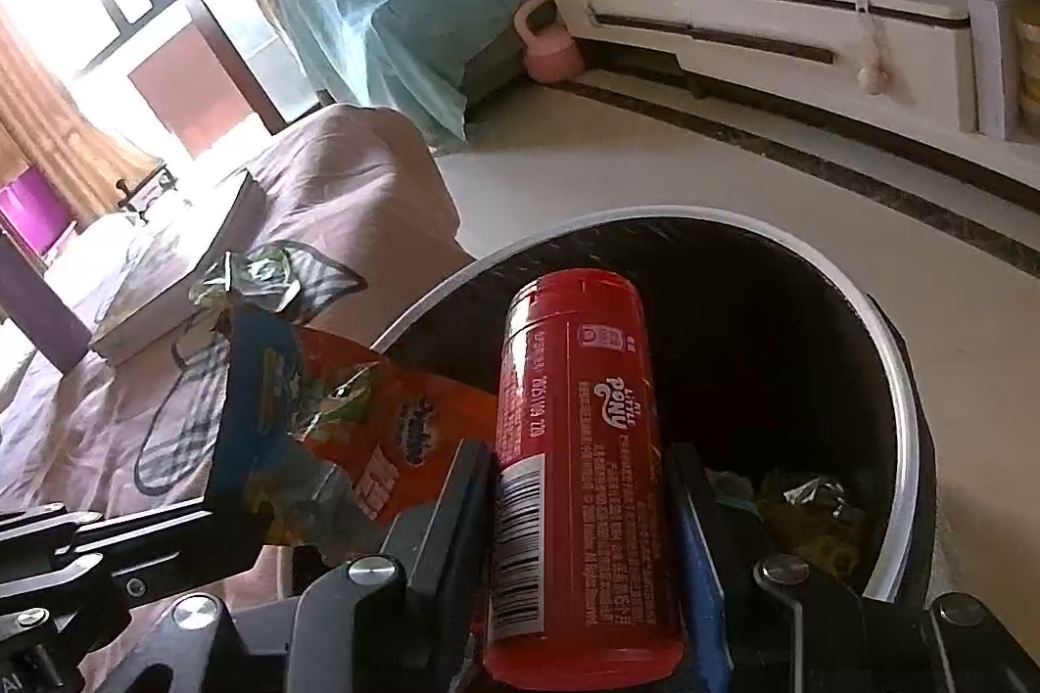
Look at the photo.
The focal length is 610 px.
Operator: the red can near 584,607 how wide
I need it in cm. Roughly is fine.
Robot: about 3 centimeters
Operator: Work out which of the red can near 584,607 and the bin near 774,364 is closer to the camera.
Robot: the red can
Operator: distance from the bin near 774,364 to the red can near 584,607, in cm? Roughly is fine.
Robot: about 15 centimeters
